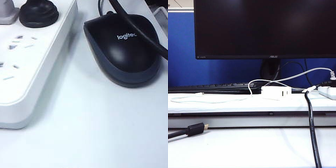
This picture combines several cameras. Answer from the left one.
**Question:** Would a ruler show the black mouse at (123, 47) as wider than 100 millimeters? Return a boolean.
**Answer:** false

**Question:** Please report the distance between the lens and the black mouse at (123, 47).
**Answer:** 213 millimeters

